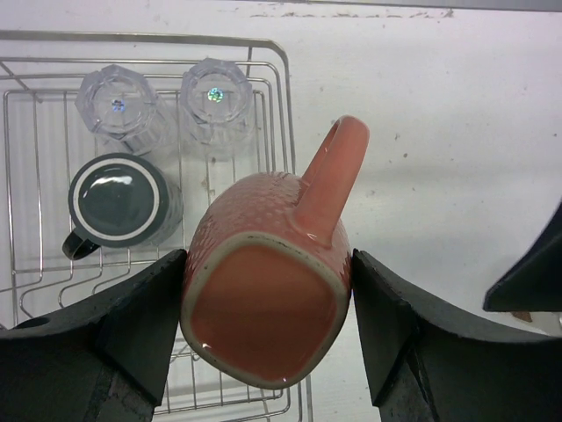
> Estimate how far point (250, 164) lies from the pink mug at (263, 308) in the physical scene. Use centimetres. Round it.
33 centimetres
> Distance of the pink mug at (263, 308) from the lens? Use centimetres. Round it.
11 centimetres
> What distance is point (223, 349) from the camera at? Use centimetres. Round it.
12 centimetres
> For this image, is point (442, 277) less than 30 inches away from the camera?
Yes
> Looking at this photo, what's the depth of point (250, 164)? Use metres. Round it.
0.43 metres
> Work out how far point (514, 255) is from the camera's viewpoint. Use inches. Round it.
19 inches
